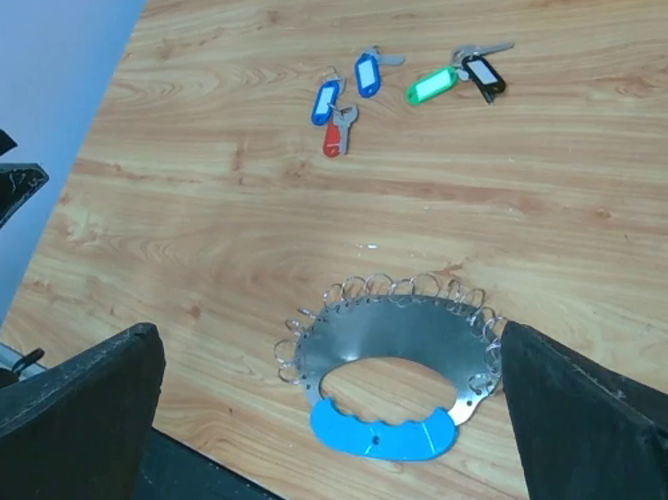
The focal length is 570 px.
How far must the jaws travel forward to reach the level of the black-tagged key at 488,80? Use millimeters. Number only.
328
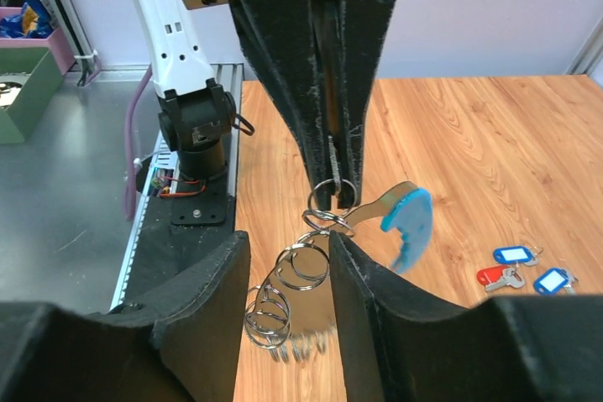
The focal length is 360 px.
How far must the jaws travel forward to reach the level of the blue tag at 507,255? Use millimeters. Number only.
149
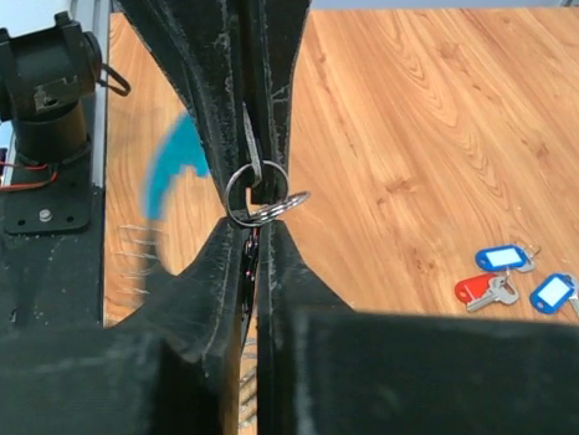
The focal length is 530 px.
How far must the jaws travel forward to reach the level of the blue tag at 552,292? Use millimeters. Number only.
130
